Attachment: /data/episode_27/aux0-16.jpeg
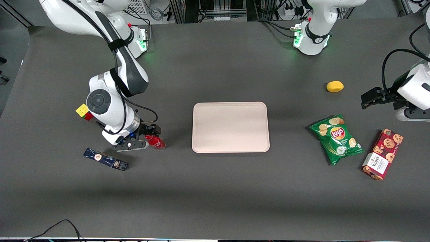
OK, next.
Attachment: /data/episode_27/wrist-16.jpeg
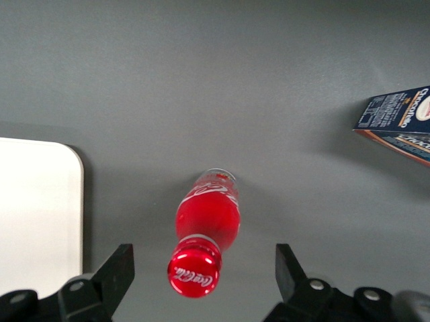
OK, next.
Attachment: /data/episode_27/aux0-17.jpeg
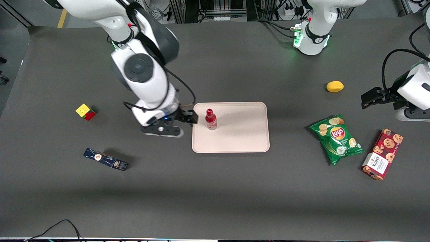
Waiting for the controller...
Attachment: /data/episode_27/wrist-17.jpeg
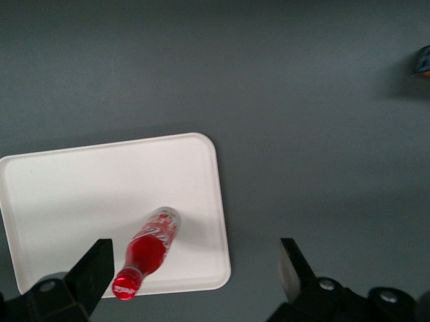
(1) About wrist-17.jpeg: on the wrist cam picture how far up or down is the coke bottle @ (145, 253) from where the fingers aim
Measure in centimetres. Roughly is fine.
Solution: Down 9 centimeters.
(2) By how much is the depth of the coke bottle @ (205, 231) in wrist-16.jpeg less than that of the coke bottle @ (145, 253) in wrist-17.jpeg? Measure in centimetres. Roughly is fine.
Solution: 17 centimeters.
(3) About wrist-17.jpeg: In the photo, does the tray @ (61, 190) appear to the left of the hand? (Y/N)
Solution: Y.
